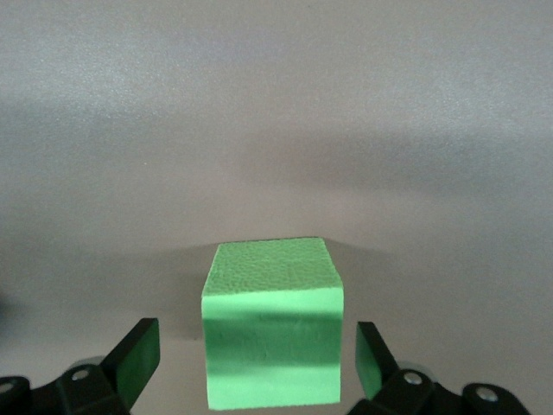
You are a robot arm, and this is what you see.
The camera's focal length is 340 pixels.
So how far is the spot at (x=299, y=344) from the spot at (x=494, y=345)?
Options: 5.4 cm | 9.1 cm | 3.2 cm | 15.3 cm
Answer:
15.3 cm
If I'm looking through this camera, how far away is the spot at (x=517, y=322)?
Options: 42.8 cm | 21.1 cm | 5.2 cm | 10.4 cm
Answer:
21.1 cm
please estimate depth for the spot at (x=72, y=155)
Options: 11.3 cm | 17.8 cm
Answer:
17.8 cm
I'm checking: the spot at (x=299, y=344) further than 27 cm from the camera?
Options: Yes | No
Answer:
No
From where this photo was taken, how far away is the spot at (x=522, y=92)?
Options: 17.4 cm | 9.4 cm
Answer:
17.4 cm
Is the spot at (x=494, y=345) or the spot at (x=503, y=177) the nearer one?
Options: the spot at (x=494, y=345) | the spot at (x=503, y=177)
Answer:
the spot at (x=503, y=177)
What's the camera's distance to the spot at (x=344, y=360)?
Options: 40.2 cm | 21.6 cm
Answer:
21.6 cm
